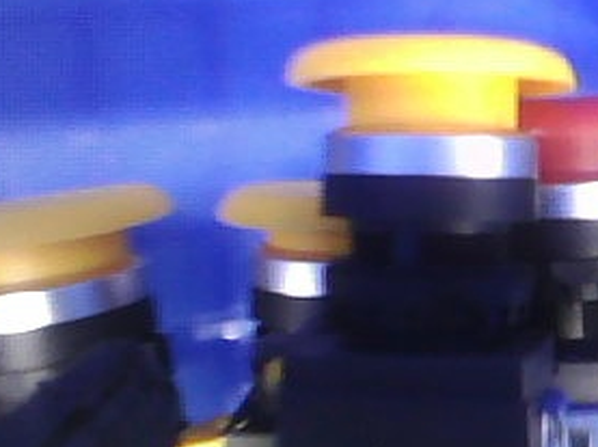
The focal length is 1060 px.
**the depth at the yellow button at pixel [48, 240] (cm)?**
15

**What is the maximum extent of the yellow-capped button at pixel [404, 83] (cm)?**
4

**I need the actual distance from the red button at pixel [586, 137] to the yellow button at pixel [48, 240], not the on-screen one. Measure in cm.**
8

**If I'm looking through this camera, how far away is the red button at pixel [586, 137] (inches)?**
6

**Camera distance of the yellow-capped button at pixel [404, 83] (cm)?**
13

